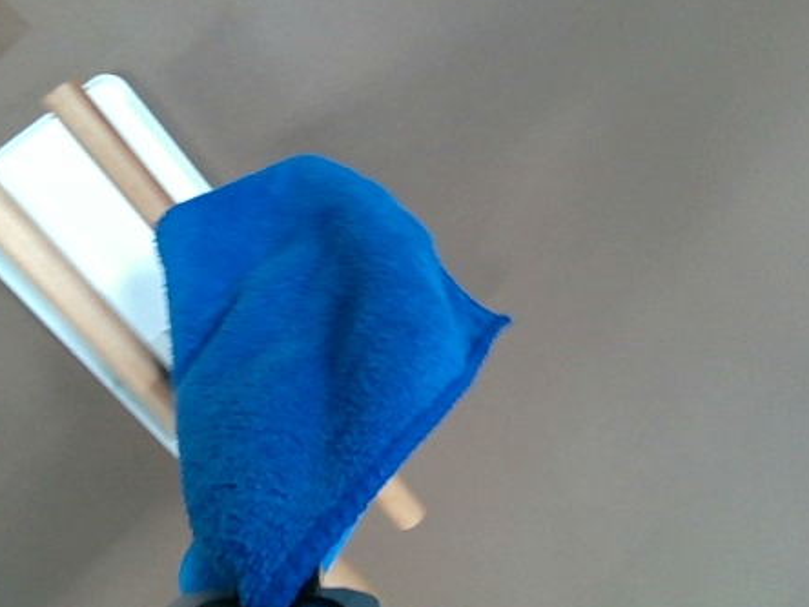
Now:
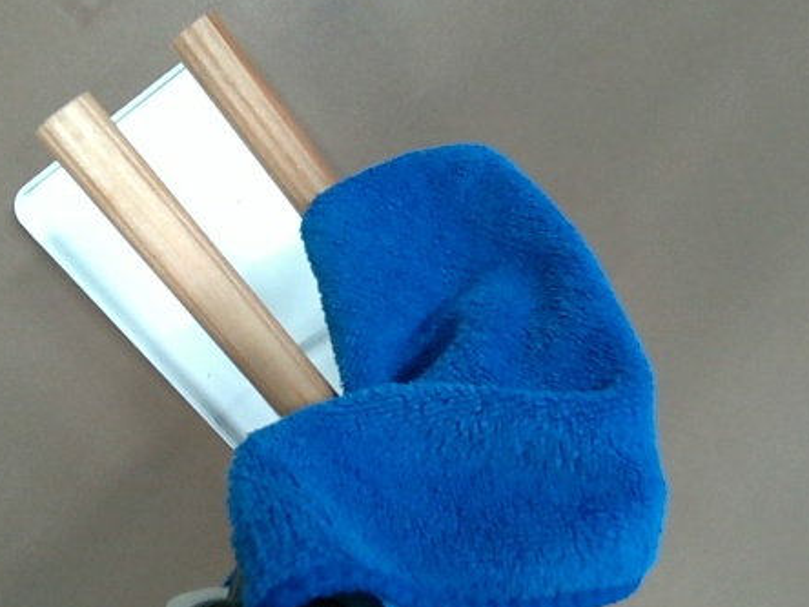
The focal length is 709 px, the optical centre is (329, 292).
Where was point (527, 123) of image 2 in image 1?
[383, 137]
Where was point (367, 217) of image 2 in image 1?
[195, 232]
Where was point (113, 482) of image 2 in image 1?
[26, 430]
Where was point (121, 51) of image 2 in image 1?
[30, 78]
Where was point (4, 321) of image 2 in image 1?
out of view
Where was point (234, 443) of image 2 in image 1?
[128, 400]
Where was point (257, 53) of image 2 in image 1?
[147, 79]
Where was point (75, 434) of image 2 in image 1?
out of view
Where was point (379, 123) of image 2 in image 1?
[253, 137]
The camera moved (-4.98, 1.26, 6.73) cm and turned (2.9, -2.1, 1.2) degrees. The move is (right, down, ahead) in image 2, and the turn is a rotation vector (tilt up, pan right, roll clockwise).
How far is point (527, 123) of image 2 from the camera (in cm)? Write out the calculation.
Same point in image 1: (383, 137)
Lens distortion: small
Corrected for the turn = (383, 137) rotated by (-2.9, 2.1, -1.2) degrees = (406, 172)
Shift in x = 406 - 527 = -121 px
Pixels from centre = 406 - 329 = 77 px
Depth = (focal length × move right - pixels from centre × move ahead) / shift = (709 × (-4.98) - 77 × 6.73) / (-121) = (-3530.82 - 518.21) / (-121) = -4049.03 / (-121) = 33.5 cm
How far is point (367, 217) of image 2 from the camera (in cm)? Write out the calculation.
Same point in image 1: (195, 232)
Lens distortion: small
Corrected for the turn = (195, 232) rotated by (-2.9, 2.1, -1.2) degrees = (221, 271)
Shift in x = 221 - 367 = -146 px
Pixels from centre = 221 - 329 = -108 px
Depth = (focal length × move right - pixels from centre × move ahead) / shift = (709 × (-4.98) - (-108) × 6.73) / (-146) = (-3530.82 - (-726.84)) / (-146) = -2803.98 / (-146) = 19.2 cm
